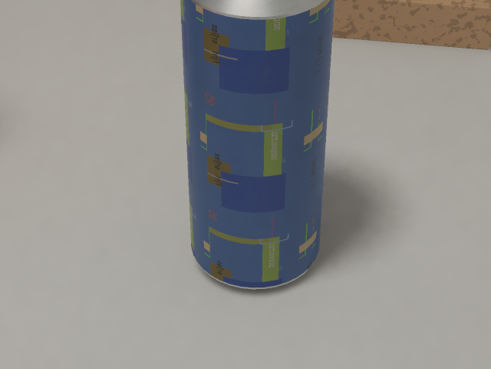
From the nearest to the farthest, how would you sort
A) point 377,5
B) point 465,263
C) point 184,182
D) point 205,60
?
point 205,60 → point 465,263 → point 184,182 → point 377,5

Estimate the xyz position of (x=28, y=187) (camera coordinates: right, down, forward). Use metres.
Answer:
(-0.097, 0.001, 0.489)

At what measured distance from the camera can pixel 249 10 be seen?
1.163 ft

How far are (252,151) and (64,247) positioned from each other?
0.365ft

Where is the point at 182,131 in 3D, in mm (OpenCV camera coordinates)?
(-30, -25, 519)

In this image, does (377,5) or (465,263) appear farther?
(377,5)

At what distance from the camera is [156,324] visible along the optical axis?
1.406 ft

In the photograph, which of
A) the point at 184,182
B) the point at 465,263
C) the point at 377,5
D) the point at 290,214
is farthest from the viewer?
the point at 377,5

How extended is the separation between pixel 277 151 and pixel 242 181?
0.018 m

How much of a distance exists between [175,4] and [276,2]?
256 mm

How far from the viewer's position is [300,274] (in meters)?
0.441

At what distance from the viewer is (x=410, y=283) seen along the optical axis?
445 mm

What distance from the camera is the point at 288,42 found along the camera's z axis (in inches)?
14.29

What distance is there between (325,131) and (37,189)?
14.6 centimetres

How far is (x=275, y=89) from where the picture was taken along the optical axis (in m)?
0.374

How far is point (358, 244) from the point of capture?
0.462 metres

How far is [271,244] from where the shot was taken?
42.2 centimetres

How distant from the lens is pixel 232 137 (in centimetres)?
38.9

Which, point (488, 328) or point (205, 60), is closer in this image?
point (205, 60)

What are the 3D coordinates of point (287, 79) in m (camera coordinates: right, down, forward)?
(0.014, -0.035, 0.373)

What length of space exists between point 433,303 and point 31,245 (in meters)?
0.167

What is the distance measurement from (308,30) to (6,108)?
21.7 centimetres
